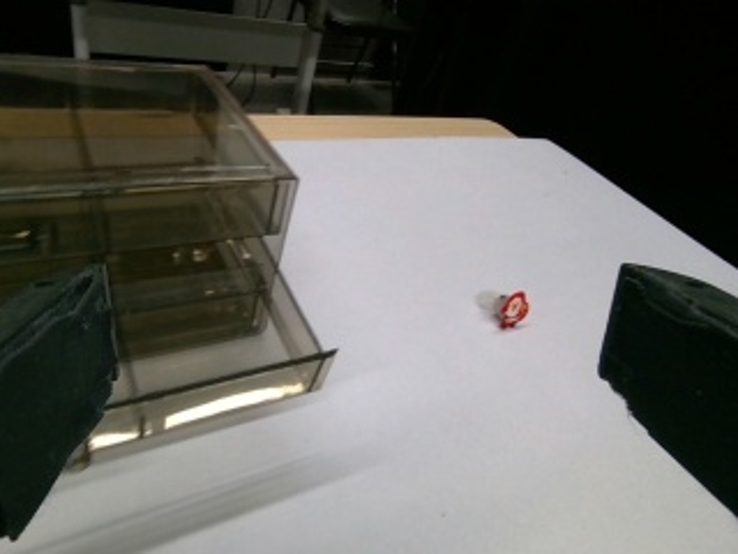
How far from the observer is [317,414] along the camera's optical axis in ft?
0.829

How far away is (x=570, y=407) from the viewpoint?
310 mm

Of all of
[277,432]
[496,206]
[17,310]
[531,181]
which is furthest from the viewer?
[531,181]

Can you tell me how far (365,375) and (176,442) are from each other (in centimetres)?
10.7

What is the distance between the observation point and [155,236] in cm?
20.5

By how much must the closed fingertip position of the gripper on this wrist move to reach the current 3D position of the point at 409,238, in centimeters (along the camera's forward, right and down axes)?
(28.8, 3.1, -3.2)

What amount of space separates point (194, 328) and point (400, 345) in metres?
0.122

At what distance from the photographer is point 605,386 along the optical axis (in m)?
0.334

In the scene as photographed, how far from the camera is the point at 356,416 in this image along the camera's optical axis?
258 mm

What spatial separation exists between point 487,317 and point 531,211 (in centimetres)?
18.7

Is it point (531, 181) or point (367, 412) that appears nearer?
point (367, 412)

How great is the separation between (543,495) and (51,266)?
25.0 centimetres

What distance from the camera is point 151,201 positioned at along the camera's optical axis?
19.3 centimetres

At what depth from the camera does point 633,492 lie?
0.276 m

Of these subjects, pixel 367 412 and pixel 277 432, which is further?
pixel 367 412

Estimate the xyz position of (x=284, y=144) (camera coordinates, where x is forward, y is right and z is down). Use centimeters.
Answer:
(46.2, -7.9, -12.4)

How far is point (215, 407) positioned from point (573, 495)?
18.8cm

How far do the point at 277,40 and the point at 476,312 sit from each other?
158.4 centimetres

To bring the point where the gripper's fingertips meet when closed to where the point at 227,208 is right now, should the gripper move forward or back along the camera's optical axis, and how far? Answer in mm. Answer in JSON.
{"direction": "forward", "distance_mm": 103}

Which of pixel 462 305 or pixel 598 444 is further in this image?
pixel 462 305

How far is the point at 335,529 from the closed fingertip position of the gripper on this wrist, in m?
0.146

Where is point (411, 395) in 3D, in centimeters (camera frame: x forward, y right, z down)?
(28.0, 2.3, 6.6)

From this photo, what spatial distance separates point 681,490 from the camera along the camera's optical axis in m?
0.287

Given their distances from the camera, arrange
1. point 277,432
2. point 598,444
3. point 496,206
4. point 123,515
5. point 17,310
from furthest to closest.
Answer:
point 496,206 > point 598,444 > point 277,432 > point 123,515 > point 17,310

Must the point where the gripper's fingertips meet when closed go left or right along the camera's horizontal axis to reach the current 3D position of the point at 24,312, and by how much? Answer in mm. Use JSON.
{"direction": "left", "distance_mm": 50}

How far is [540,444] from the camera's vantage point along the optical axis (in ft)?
0.925

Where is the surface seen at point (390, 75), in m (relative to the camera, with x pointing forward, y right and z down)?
(2.521, 0.106, -1.011)
